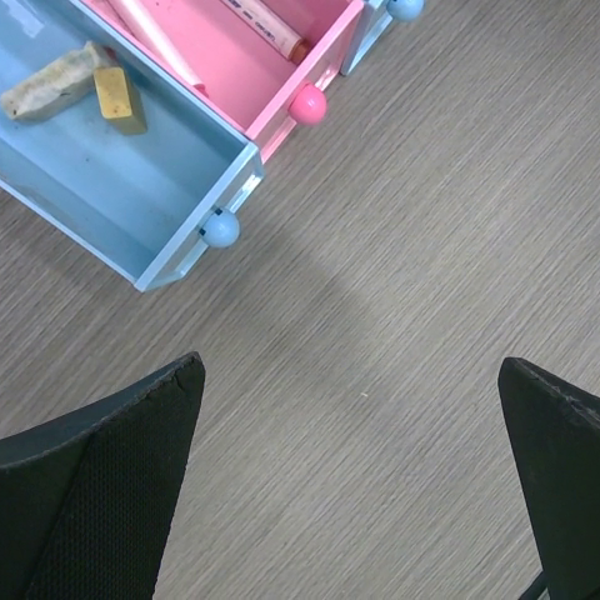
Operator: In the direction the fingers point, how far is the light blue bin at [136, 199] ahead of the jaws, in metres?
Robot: Roughly 0.124 metres
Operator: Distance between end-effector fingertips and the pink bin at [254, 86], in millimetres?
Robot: Roughly 184 millimetres
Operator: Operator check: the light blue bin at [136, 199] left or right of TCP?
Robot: Left
